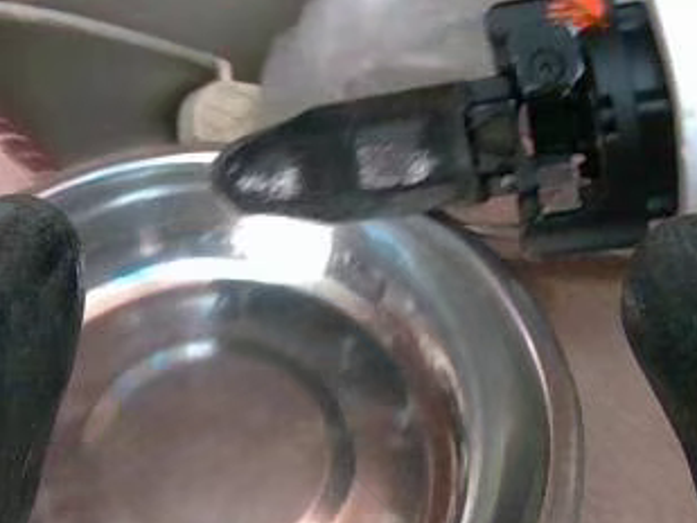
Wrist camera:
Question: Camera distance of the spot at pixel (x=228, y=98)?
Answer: Roughly 60.7 cm.

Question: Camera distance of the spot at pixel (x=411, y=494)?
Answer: Roughly 19.3 cm.

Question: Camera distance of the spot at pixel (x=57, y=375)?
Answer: Roughly 9.3 cm.

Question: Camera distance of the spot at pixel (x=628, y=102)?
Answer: Roughly 19.7 cm.

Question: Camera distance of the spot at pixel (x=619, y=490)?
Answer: Roughly 20.6 cm.

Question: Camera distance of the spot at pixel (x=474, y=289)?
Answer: Roughly 21.2 cm.

